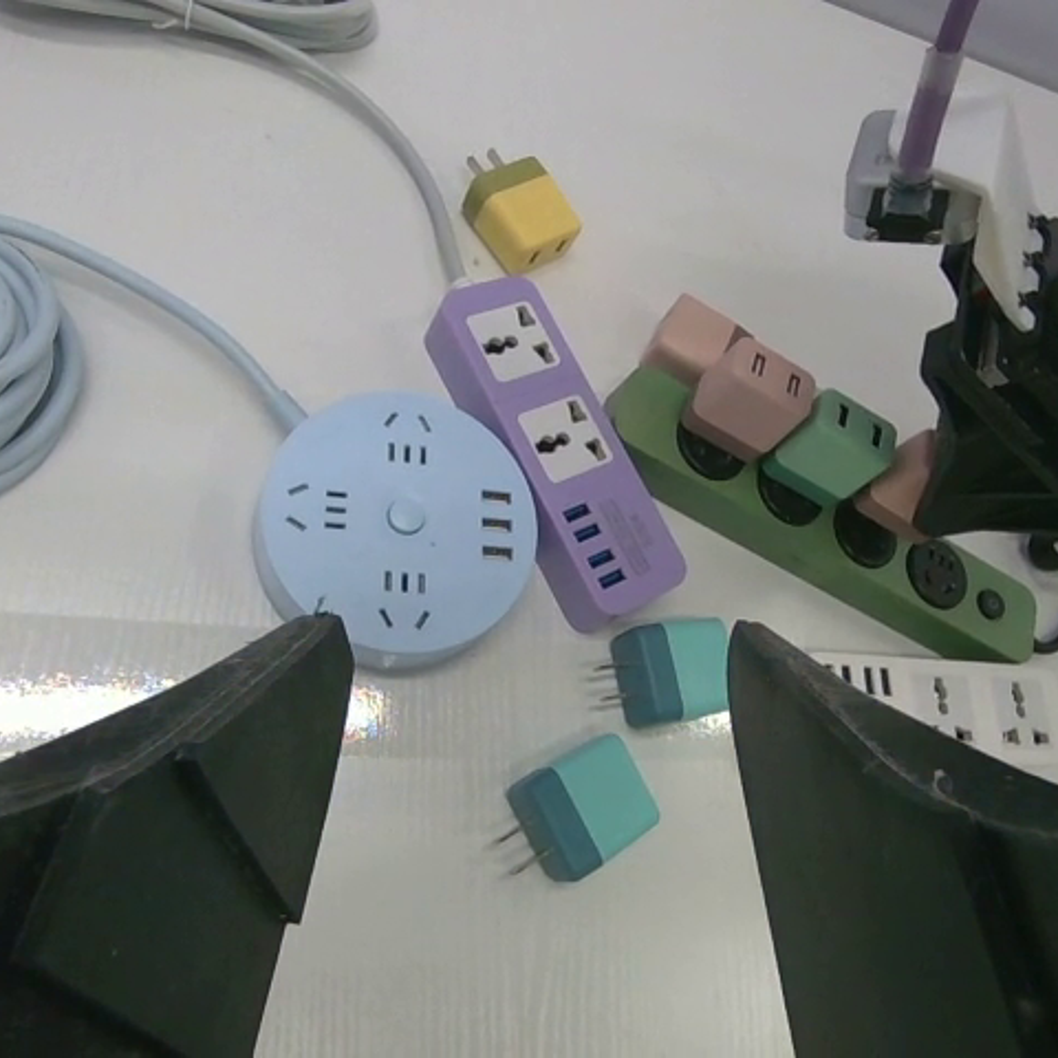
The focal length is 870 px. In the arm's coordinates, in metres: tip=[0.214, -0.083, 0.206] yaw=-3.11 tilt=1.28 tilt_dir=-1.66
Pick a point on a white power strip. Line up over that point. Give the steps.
White power strip: pixel (1001, 710)
Spot straight below the gripper: (355, 759)
Offset right in the image ≈ 0.299 m
Offset up in the image ≈ 0.034 m
Image right, in the arm's axes = (cos(yaw), sin(yaw)) = (cos(-3.11), sin(-3.11)) = (-1.000, -0.032)
Image up, in the arm's axes = (-sin(yaw), cos(yaw)) = (0.032, -1.000)
Move = offset right · image right + offset up · image up = 0.299 · (-1.000, -0.032) + 0.034 · (0.032, -1.000) = (-0.298, -0.044) m
Target = tip + move = (0.214, -0.083) + (-0.298, -0.044) = (-0.084, -0.127) m
Distance to move = √((-0.298)² + (-0.044)²) = 0.301 m
Lined up before the move (within 0.02 m)? 0.301 ≥ 0.02, so no
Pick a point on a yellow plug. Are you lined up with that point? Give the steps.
Yellow plug: pixel (516, 208)
Spot straight below the gripper: (355, 759)
Offset right in the image ≈ 0.047 m
Offset up in the image ≈ 0.255 m
Image right, in the arm's axes = (cos(yaw), sin(yaw)) = (cos(-3.11), sin(-3.11)) = (-1.000, -0.032)
Image up, in the arm's axes = (-sin(yaw), cos(yaw)) = (0.032, -1.000)
Move = offset right · image right + offset up · image up = 0.047 · (-1.000, -0.032) + 0.255 · (0.032, -1.000) = (-0.039, -0.257) m
Target = tip + move = (0.214, -0.083) + (-0.039, -0.257) = (0.175, -0.340) m
Distance to move = √((-0.039)² + (-0.257)²) = 0.260 m
Lined up (within 0.02 m)? 0.260 ≥ 0.02, so no
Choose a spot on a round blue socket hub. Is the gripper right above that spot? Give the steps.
Round blue socket hub: pixel (393, 519)
Spot straight below the gripper: (355, 759)
Offset right in the image ≈ 0.002 m
Offset up in the image ≈ 0.087 m
Image right, in the arm's axes = (cos(yaw), sin(yaw)) = (cos(-3.11), sin(-3.11)) = (-1.000, -0.032)
Image up, in the arm's axes = (-sin(yaw), cos(yaw)) = (0.032, -1.000)
Move = offset right · image right + offset up · image up = 0.002 · (-1.000, -0.032) + 0.087 · (0.032, -1.000) = (0.001, -0.087) m
Target = tip + move = (0.214, -0.083) + (0.001, -0.087) = (0.215, -0.170) m
Distance to move = √(0.001² + (-0.087)²) = 0.087 m
Lined up (within 0.02 m)? 0.087 ≥ 0.02, so no
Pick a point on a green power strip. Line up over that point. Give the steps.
Green power strip: pixel (981, 618)
Spot straight below the gripper: (355, 759)
Offset right in the image ≈ 0.299 m
Offset up in the image ≈ 0.081 m
Image right, in the arm's axes = (cos(yaw), sin(yaw)) = (cos(-3.11), sin(-3.11)) = (-1.000, -0.032)
Image up, in the arm's axes = (-sin(yaw), cos(yaw)) = (0.032, -1.000)
Move = offset right · image right + offset up · image up = 0.299 · (-1.000, -0.032) + 0.081 · (0.032, -1.000) = (-0.296, -0.091) m
Target = tip + move = (0.214, -0.083) + (-0.296, -0.091) = (-0.082, -0.174) m
Distance to move = √((-0.296)² + (-0.091)²) = 0.310 m
Lined up before the move (within 0.02 m)? 0.310 ≥ 0.02, so no
